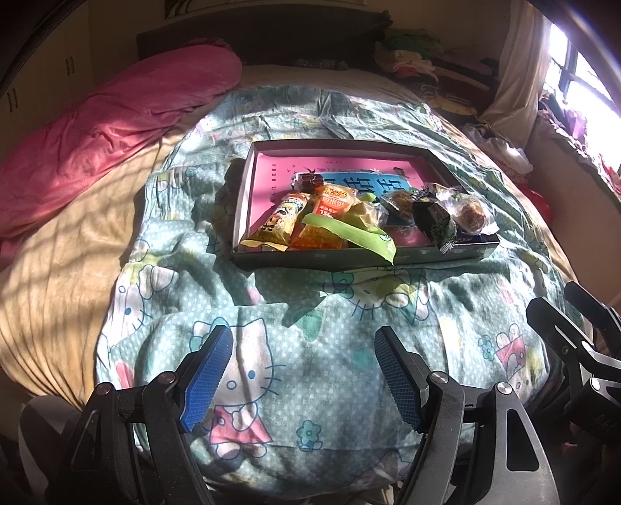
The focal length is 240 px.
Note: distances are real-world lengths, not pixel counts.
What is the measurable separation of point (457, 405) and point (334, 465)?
148 mm

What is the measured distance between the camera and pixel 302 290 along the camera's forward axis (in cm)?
21.0

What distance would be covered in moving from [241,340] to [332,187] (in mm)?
186

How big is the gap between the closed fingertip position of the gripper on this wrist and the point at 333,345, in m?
0.067

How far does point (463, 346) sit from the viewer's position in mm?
187

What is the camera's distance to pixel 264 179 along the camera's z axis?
0.309m

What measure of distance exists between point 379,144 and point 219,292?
332mm

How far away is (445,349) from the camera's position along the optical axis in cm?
18.4

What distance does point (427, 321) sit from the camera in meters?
0.202

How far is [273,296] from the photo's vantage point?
203 millimetres

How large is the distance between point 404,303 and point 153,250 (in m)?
0.263

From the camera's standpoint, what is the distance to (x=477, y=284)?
226 millimetres

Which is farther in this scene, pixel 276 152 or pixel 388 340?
pixel 276 152

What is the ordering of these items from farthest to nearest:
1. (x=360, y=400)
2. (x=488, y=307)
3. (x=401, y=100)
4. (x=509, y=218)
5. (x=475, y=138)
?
(x=475, y=138), (x=401, y=100), (x=509, y=218), (x=488, y=307), (x=360, y=400)

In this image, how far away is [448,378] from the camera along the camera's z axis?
6.9 centimetres

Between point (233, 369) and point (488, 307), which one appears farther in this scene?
point (488, 307)

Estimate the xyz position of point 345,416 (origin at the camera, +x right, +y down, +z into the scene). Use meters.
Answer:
(0.030, 0.116, 0.158)

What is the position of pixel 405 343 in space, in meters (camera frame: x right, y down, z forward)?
(0.088, 0.068, 0.192)

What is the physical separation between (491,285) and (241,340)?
0.919ft

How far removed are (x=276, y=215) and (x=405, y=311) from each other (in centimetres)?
14.8

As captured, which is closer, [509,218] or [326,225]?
[326,225]

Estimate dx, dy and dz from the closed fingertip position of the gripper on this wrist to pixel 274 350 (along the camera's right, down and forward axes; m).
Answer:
(-0.024, 0.032, 0.049)

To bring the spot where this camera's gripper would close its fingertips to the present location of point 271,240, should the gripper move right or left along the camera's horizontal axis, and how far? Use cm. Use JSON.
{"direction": "left", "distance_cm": 2.9}

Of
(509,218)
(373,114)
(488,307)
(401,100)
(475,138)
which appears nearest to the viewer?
(488,307)

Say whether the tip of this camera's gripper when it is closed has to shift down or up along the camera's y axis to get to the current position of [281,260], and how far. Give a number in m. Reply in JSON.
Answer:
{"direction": "up", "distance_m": 0.040}

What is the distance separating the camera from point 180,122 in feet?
1.708

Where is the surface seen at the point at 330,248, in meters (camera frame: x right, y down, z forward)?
(0.023, -0.016, 0.220)
